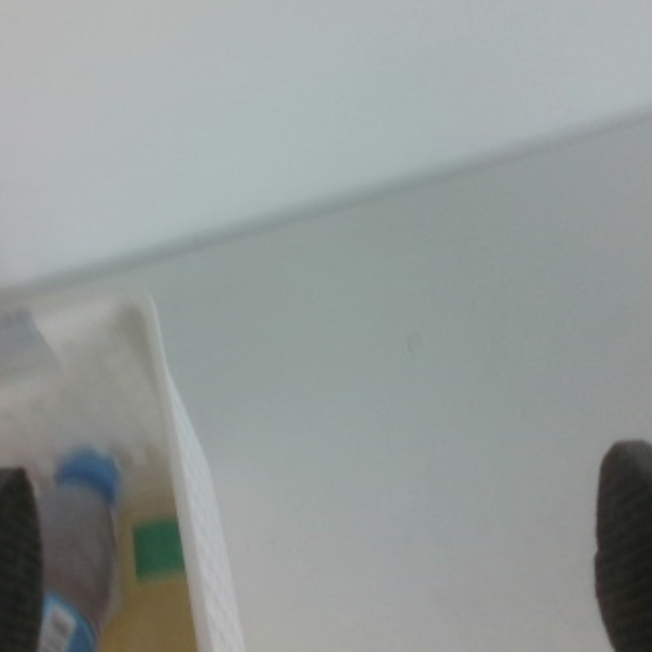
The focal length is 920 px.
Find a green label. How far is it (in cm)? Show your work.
Location: (157, 551)
Edges: (154, 521), (161, 578)
Span in pixels = √((161 − 154)² + (578 − 521)²) = 57 px
Real span ≈ 2.9 cm
Distance from the camera = focal length × real span / span in pixels = 920 × 2.9 / 57 = 46.8 cm
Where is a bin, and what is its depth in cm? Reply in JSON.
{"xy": [181, 453], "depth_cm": 34.2}
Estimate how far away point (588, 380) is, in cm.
48.9
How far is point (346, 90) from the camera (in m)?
0.522
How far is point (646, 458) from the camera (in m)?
0.109
